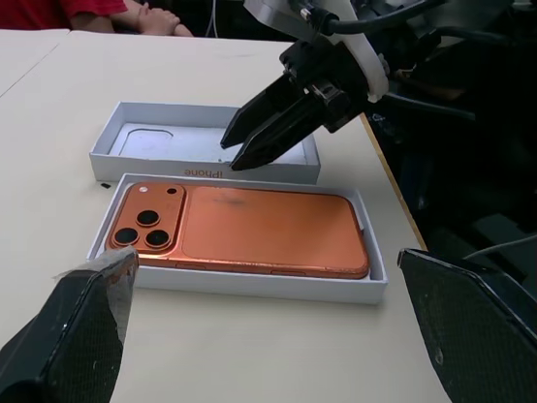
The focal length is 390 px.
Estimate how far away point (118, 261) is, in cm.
8.7
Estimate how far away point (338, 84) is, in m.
0.241
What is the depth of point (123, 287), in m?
0.089
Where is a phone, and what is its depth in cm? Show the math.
Pixel: (191, 227)
Edge pixels: (114, 222), (361, 237)
Span in the image = sqrt((361 - 114)^2 + (237 - 222)^2) = 247 px
True span ≈ 16.0 cm
Distance from the camera = focal length * true span / span in the image = 390 * 16.0 / 247 = 25.3 cm
